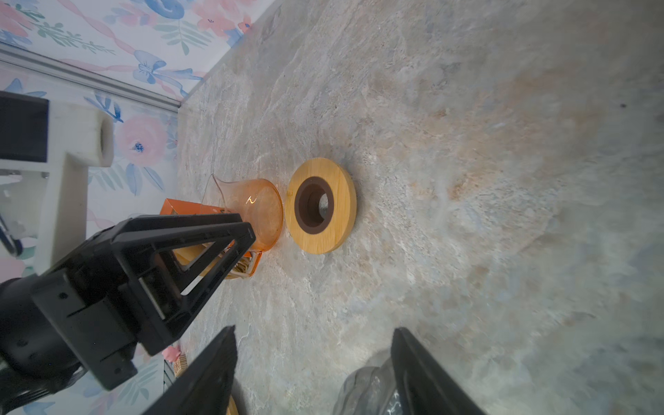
[request] Is the camera closer to point x=376, y=123 than to point x=40, y=123?
[reply] no
[request] How far does the camera sit from point x=313, y=219 (centimeters)? No need to be exact.
[reply] 28 cm
[request] At what distance from the camera does point x=425, y=199 appear (centimeters)? No need to be exact.
[reply] 20 cm
[request] Quick one: depth of point x=309, y=178 (centimeters)? No need to be exact.
[reply] 27 cm
[request] Report the depth value at point x=437, y=102. Answer in centimeters. No need to be exact.
[reply] 20 cm
[request] what depth is point x=499, y=84 at
Answer in centimeters. No need to be exact.
[reply] 17 cm
